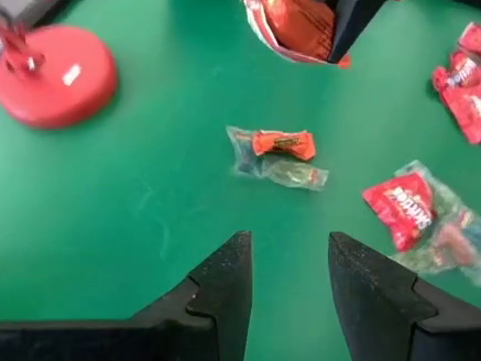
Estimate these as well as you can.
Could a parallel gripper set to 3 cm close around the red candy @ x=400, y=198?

No.

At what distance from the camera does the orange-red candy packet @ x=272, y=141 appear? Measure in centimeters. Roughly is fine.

Maybe 42 cm.

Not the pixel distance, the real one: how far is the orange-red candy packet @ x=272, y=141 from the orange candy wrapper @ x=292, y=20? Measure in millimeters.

They're about 243 mm apart.

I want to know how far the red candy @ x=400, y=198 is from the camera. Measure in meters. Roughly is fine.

The depth is 0.40 m.

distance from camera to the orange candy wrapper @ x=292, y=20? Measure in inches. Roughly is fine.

Close to 7 in.

